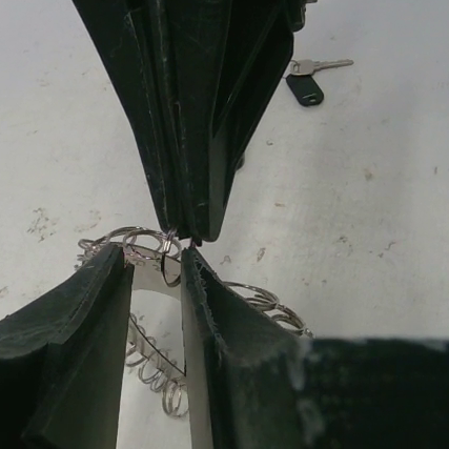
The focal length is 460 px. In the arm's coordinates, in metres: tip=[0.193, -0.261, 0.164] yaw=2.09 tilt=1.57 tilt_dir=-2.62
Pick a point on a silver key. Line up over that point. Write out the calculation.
Silver key: at (304, 67)
Going straight down, the gripper lands at: (158, 266)
Gap right in the image ≈ 0.088 m
Gap up in the image ≈ 0.269 m
Image right, in the arm's axes = (cos(yaw), sin(yaw)) = (cos(2.09), sin(2.09)) = (-0.496, 0.868)
Image up, in the arm's axes = (-sin(yaw), cos(yaw)) = (-0.868, -0.496)
Move = gap right × image right + gap up × image up = 0.088 × (-0.496, 0.868) + 0.269 × (-0.868, -0.496) = (-0.277, -0.057) m
Target = tip + move = (0.193, -0.261) + (-0.277, -0.057) = (-0.084, -0.318) m
Distance to move = √((-0.277)² + (-0.057)²) = 0.283 m
Lined up to begin with (within 0.02 m)? 0.283 ≥ 0.02, so no
